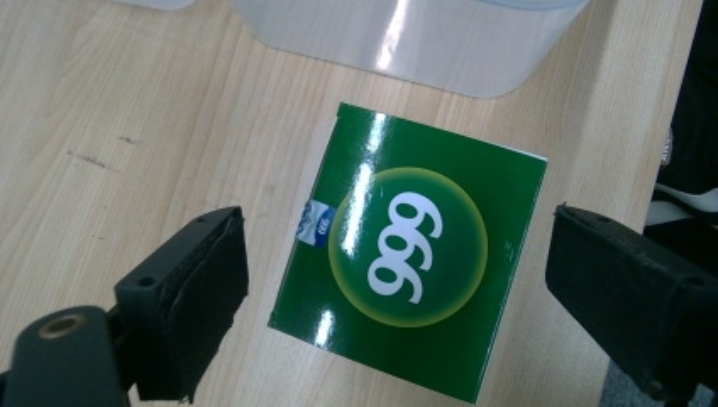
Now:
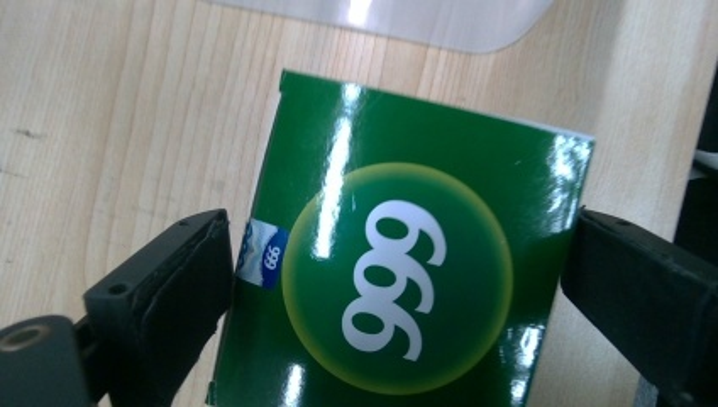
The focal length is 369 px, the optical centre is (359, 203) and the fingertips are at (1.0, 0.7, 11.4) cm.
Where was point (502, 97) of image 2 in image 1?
[500, 133]
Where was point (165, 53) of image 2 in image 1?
[239, 85]
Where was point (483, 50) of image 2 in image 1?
[486, 96]
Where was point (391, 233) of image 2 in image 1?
[406, 214]
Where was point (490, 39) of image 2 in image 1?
[492, 88]
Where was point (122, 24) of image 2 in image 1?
[209, 62]
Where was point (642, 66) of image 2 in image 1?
[613, 115]
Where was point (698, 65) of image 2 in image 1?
[657, 117]
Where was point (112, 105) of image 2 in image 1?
[194, 122]
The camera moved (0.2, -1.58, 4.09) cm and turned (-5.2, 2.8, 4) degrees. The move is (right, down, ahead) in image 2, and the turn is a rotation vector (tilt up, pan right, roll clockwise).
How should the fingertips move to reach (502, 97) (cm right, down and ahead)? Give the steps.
In image 1: (500, 133)
Lens distortion: small
With the camera's turn undone = (500, 133) rotated by (5.2, -2.8, -4) degrees = (476, 90)
Shift in x = 476 - 502 = -26 px
Pixels from centre = 476 - 359 = 117 px
Depth = (focal length * move right - pixels from centre * move ahead) / shift = (369 * 0.2 - 117 * 4.09) / (-26) = (73.8 - 478.53) / (-26) = -404.73 / (-26) = 15.6 cm
Right of the camera = (x - centre x) * depth / focal length = (502 - 359) * 15.6 / 369 = 6.0 cm
Down from the camera = (y - centre y) * depth / focal length = (97 - 203) * 15.6 / 369 = -4.5 cm
From the fingertips = (right, down, depth) - fingertips = (6.0, -4.5, 15.6) - (1.0, 0.7, 11.4) = (5.0, -5.2, 4.2) cm
Is that point where the fingertips would close? no
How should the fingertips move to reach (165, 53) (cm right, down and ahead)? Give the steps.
In image 1: (239, 85)
Lens distortion: small
With the camera's turn undone = (239, 85) rotated by (5.2, -2.8, -4) degrees = (205, 54)
Shift in x = 205 - 165 = 40 px
Pixels from centre = 205 - 359 = -154 px
Depth = (focal length * move right - pixels from centre * move ahead) / shift = (369 * 0.2 - (-154) * 4.09) / 40 = (73.8 - (-629.86)) / 40 = 703.66 / 40 = 17.6 cm
Right of the camera ~ -9.4 cm
Down from the camera ~ -7.2 cm
From the fingertips = (right, down, depth) - fingertips = (-9.4, -7.2, 17.6) - (1.0, 0.7, 11.4) = (-10.4, -7.9, 6.2) cm
Is that point where the fingertips would close? no
